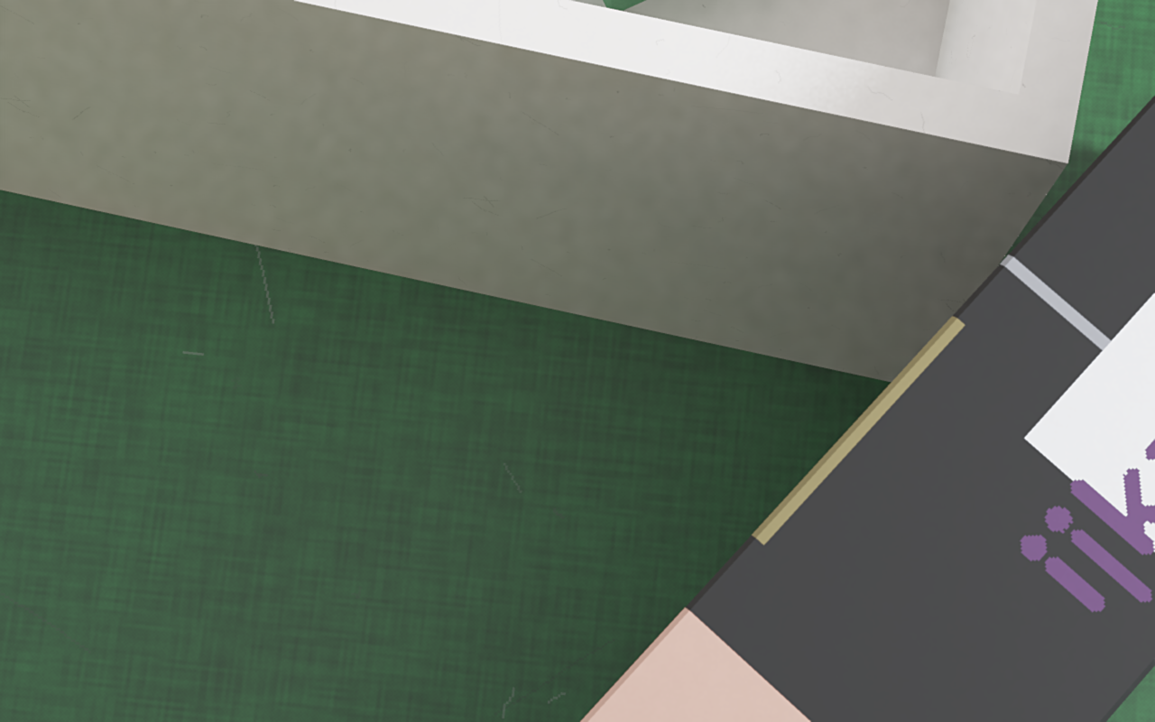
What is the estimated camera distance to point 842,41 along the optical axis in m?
0.55

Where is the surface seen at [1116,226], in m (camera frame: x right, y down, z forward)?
(0.079, -0.020, 0.337)

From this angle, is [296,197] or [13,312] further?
[13,312]

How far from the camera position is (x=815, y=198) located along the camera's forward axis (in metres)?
0.42

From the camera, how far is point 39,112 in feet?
1.56

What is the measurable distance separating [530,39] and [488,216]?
10.3 cm

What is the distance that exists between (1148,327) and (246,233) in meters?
0.26

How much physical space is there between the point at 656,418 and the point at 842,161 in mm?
151

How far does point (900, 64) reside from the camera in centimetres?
55.1

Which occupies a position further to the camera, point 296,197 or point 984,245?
point 296,197

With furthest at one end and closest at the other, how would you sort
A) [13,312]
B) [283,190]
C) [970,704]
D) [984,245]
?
1. [13,312]
2. [283,190]
3. [984,245]
4. [970,704]

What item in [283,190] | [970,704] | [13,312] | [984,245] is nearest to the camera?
[970,704]

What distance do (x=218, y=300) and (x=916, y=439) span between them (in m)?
0.25

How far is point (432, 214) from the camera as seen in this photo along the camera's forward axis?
48.4 centimetres

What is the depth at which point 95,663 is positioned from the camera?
0.52m

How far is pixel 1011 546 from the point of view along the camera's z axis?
1.070 ft

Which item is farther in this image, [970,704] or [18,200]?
[18,200]

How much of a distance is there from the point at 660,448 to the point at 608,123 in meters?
0.15

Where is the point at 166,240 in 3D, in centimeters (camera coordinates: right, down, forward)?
(-9.7, -2.8, 54.4)

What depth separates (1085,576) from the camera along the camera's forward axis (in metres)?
0.33

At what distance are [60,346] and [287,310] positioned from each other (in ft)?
0.17

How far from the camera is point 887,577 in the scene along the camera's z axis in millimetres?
325

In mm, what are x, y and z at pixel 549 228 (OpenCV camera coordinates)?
(-6, -27, 475)
